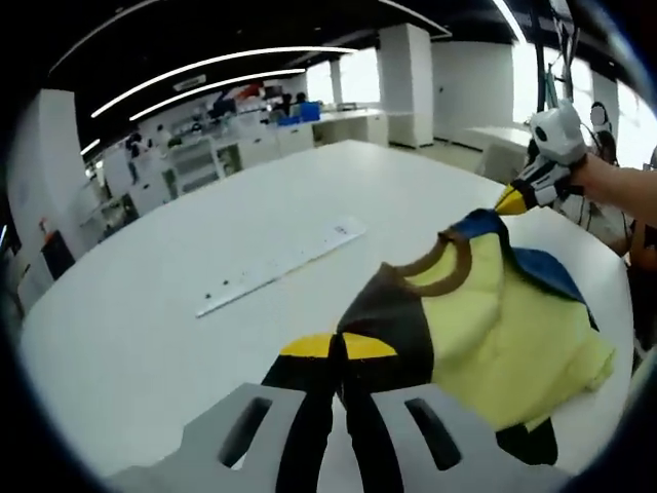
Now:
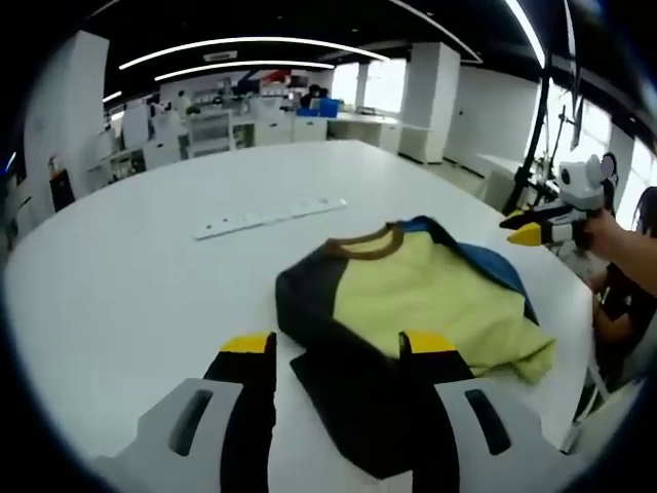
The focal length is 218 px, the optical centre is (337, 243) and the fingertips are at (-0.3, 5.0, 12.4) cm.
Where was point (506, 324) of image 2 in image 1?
[580, 345]
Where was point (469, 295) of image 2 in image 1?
[540, 319]
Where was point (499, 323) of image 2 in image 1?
[574, 347]
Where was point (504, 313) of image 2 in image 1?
[575, 333]
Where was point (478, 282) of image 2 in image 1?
[542, 299]
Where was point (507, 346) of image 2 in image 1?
[582, 370]
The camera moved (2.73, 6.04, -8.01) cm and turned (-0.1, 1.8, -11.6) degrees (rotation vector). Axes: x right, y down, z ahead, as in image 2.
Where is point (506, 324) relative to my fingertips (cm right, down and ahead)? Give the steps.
Match in image 1: (580, 345)
Lens distortion: too large to triangulate
Depth ≈ 17.5 cm
Right of the camera ≈ 18.8 cm
Down from the camera ≈ 9.0 cm
From the fingertips = (right, down, depth) − fingertips = (18.8, 9.0, 17.5) − (-0.3, 5.0, 12.4) = (19.1, 4.0, 5.1) cm
Would the fingertips close on that exact spot? no
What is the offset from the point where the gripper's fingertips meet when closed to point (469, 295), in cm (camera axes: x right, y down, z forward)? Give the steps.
Match in image 1: (540, 319)
Lens distortion: too large to triangulate
Depth ≈ 25.6 cm
Right of the camera ≈ 18.4 cm
Down from the camera ≈ 7.2 cm
From the fingertips = (right, down, depth) − fingertips = (18.4, 7.2, 25.6) − (-0.3, 5.0, 12.4) = (18.7, 2.2, 13.2) cm
Would the fingertips close on that exact spot? no
